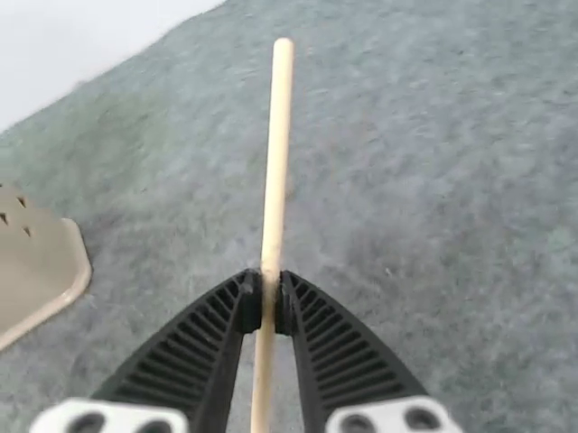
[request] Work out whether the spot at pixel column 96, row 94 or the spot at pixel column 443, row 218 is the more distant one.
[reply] the spot at pixel column 96, row 94
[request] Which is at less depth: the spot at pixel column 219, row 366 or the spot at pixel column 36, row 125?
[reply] the spot at pixel column 219, row 366
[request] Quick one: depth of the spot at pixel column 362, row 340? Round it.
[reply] 4 inches
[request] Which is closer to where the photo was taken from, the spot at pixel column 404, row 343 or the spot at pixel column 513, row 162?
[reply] the spot at pixel column 404, row 343
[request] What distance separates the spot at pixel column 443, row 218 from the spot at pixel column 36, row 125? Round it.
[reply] 15 inches
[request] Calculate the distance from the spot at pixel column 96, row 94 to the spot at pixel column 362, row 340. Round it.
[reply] 15 inches
